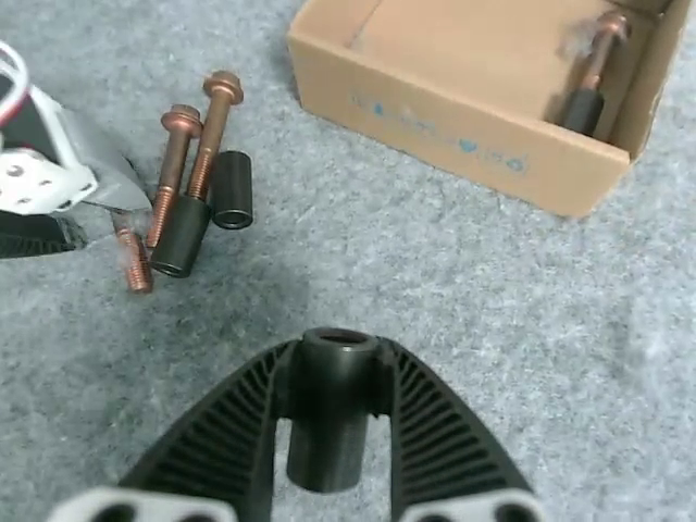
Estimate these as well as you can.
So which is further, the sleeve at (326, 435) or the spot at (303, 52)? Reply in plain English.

Looks like the spot at (303, 52).

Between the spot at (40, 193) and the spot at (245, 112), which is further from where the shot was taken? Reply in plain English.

The spot at (245, 112) is further.

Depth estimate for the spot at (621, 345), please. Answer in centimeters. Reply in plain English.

Roughly 20.4 cm from the viewpoint.

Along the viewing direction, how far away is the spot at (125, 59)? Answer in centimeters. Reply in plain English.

Estimated at 27.0 cm.

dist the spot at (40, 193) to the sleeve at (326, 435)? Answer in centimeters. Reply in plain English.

Around 13.4 cm, point to point.

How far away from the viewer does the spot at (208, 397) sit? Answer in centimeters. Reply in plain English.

That's 9.9 cm.

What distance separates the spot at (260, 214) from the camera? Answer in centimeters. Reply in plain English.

The depth is 23.1 cm.

